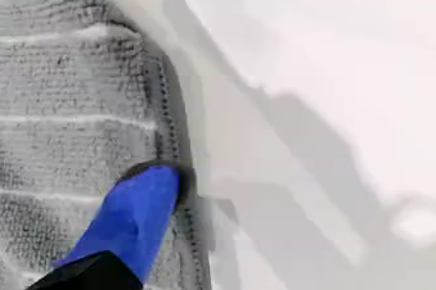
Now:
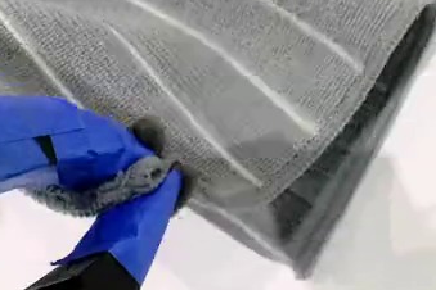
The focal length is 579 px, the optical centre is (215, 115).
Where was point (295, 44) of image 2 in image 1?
out of view
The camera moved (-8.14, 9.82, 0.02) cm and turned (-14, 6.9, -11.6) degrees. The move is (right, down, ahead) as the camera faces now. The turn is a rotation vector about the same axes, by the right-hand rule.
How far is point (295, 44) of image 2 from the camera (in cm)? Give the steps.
Match in image 1: out of view, so can't triangulate
Depth ≈ 18.0 cm
